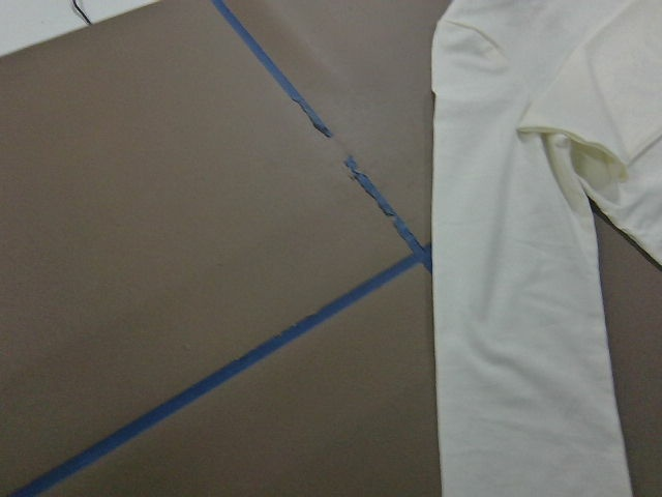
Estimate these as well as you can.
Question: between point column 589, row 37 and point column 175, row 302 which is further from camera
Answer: Of the pair point column 589, row 37 and point column 175, row 302, the one farther out is point column 589, row 37.

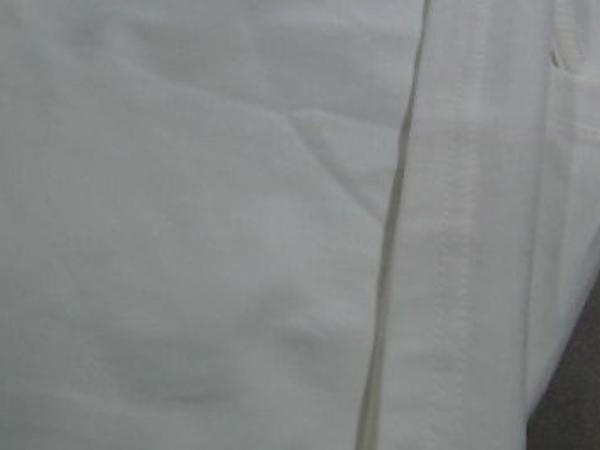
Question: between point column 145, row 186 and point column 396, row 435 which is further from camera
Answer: Of the pair point column 145, row 186 and point column 396, row 435, the one farther out is point column 145, row 186.

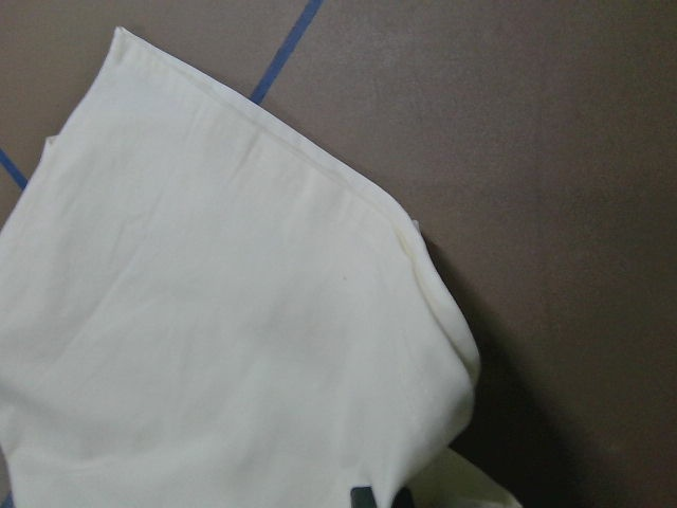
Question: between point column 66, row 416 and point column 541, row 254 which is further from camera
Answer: Of the pair point column 66, row 416 and point column 541, row 254, the one farther out is point column 66, row 416.

